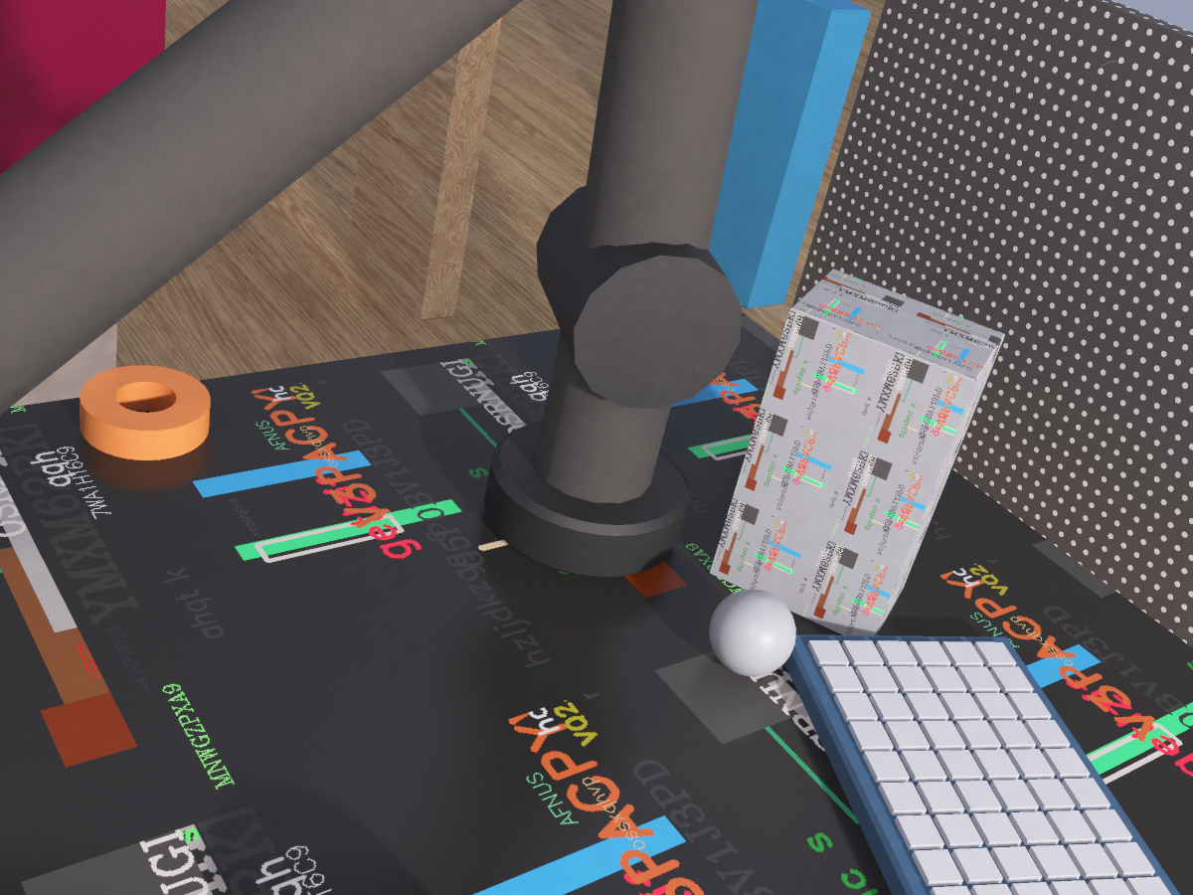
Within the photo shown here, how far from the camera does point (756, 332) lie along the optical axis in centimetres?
100.6

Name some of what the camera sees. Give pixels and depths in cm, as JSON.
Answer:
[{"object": "ball", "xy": [752, 632], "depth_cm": 64.6}]

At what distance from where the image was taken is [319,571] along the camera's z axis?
2.215 feet

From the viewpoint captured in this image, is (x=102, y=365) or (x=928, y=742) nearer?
(x=928, y=742)

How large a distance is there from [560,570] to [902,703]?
7.34 inches

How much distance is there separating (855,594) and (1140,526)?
283mm

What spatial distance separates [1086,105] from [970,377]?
1.073ft

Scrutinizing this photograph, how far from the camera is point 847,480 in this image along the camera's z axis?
0.676m

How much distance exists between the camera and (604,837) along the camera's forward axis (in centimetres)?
56.6

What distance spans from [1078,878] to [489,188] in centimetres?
239.5

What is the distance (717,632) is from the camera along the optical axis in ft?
2.153

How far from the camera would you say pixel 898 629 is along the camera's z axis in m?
0.729

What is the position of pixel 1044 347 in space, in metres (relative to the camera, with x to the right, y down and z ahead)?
(0.303, -0.068, 0.913)

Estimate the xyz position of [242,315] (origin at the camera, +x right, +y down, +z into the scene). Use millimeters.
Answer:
(-569, -212, 2166)

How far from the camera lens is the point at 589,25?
159.52 inches

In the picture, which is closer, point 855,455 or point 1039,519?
point 855,455

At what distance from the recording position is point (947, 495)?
2.821ft

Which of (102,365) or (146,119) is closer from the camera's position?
(146,119)
